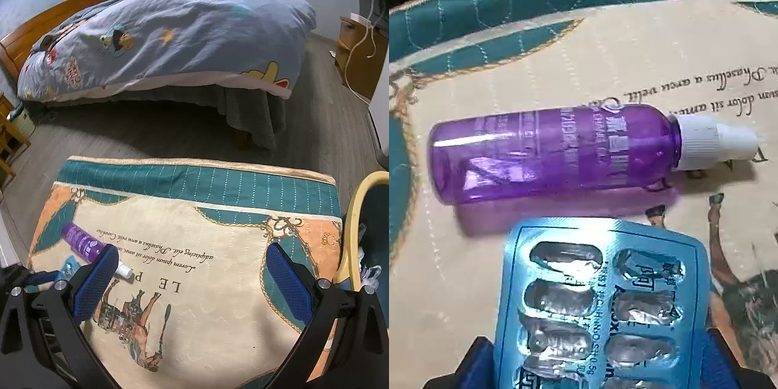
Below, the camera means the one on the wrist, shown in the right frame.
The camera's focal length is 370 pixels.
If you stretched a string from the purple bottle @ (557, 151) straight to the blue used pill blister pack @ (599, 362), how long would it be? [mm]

69 mm

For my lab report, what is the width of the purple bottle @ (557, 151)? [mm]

I'd say 30 mm.

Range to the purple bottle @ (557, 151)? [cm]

Maybe 12.1 cm.

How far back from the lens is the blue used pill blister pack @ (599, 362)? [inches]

4.2 in.

